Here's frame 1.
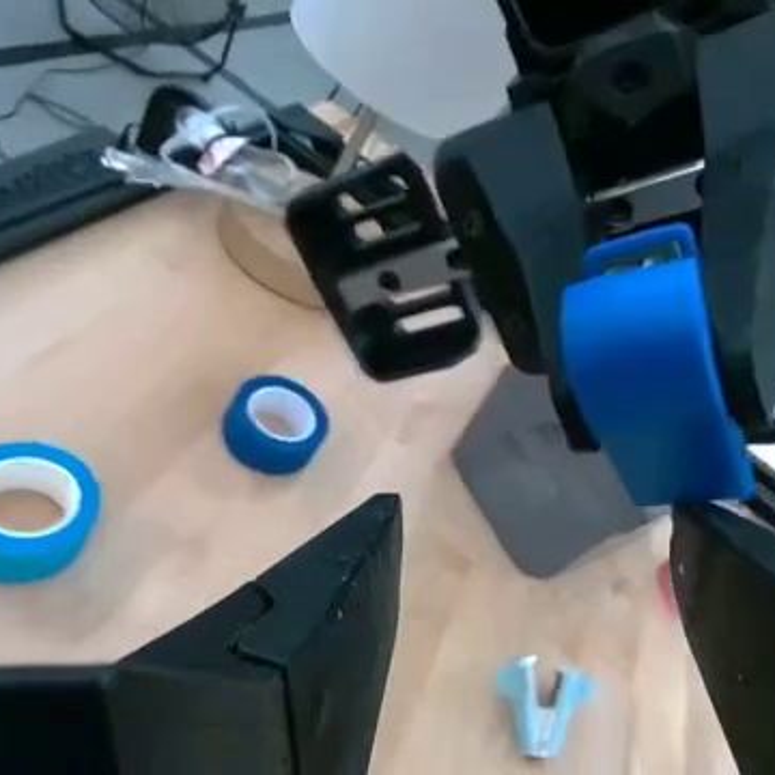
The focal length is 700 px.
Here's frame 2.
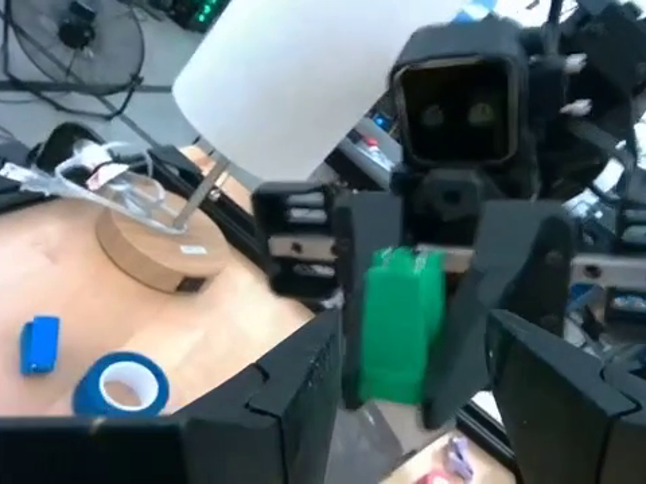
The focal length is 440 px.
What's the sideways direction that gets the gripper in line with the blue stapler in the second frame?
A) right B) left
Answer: B)
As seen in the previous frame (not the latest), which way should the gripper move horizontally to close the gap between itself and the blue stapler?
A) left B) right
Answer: B)
